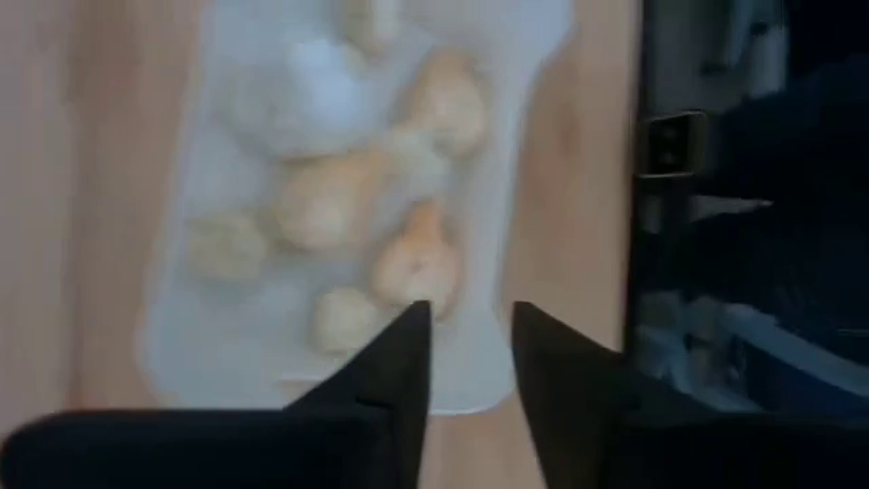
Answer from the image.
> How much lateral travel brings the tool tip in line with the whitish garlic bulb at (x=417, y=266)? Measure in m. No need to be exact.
That's 0.02 m left.
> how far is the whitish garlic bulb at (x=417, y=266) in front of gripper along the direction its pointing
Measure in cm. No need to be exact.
It's 10 cm.
